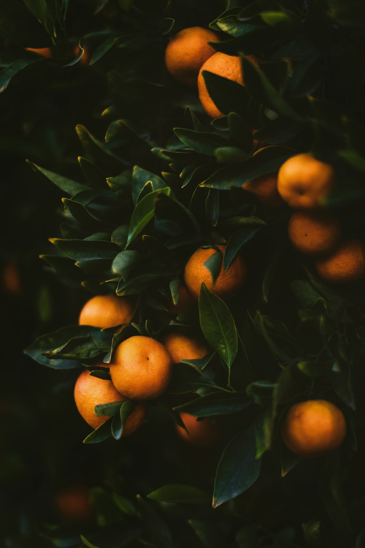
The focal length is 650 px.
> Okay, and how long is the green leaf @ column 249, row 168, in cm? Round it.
9
